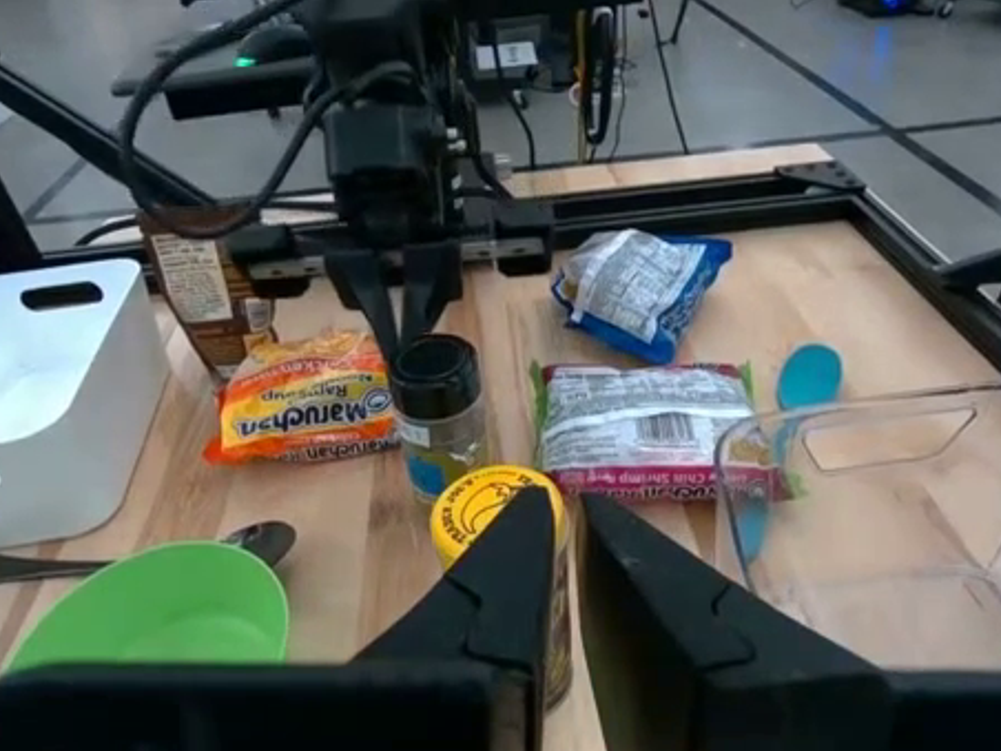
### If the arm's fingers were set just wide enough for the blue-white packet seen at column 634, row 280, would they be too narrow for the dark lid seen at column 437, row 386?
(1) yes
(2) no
(2) no

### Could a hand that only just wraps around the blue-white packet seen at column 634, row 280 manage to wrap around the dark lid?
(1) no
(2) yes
(2) yes

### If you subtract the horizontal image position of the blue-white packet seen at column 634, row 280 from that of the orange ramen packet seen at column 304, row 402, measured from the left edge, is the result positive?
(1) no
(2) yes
(1) no

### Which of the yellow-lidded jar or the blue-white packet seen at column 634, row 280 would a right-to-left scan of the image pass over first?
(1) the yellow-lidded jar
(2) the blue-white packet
(2) the blue-white packet

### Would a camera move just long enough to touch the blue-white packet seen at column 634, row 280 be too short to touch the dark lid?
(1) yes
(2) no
(2) no

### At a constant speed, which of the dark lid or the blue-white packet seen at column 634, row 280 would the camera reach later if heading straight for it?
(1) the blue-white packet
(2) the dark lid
(1) the blue-white packet

